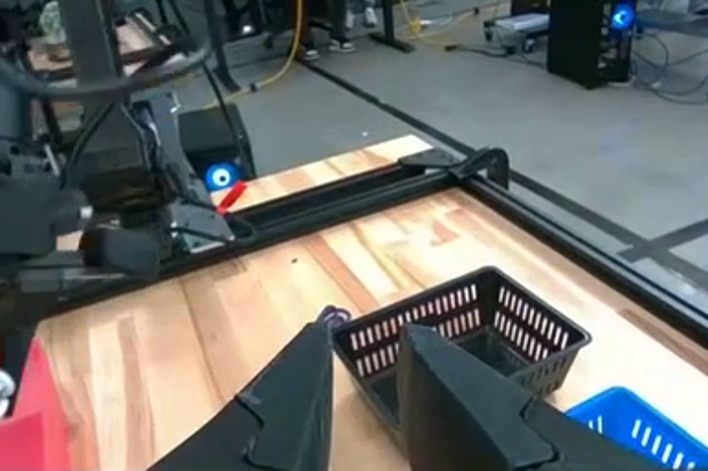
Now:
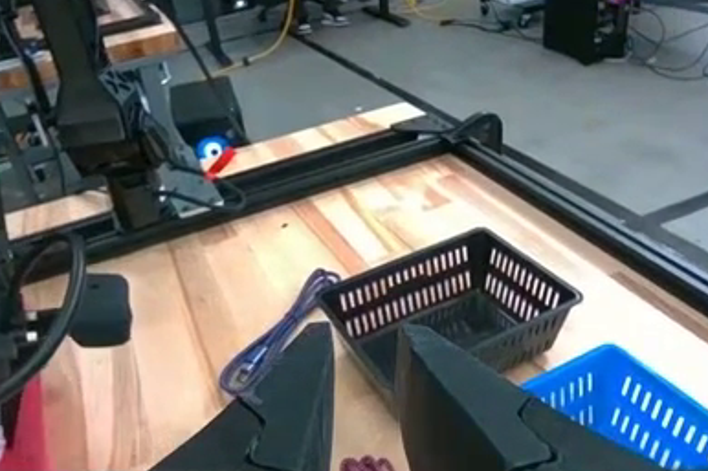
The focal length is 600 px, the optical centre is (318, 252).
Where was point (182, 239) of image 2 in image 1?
[193, 274]
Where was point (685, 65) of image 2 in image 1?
[689, 89]
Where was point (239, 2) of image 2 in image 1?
[246, 28]
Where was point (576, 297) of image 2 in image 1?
[585, 338]
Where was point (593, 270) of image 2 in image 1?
[602, 307]
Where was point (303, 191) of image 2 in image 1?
[313, 225]
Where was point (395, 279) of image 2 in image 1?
[405, 317]
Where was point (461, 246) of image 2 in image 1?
[470, 284]
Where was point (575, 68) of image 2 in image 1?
[579, 92]
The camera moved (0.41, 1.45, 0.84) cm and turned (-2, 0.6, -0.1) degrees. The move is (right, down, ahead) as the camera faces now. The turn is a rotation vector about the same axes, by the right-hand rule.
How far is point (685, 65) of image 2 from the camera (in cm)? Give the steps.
In image 1: (689, 89)
Lens distortion: small
Without the rotation = (689, 89) rotated by (2, -0.6, 0.1) degrees = (684, 68)
Shift in y = 68 - 65 = 3 px, too small to triangulate
Estimated depth: about 308.6 cm
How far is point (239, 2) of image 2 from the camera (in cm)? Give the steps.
In image 1: (246, 28)
Lens distortion: small
Without the rotation = (246, 28) rotated by (2, -0.6, 0.1) degrees = (239, 3)
Shift in y = 3 - 2 = 1 px, too small to triangulate
Estimated depth: about 460.9 cm
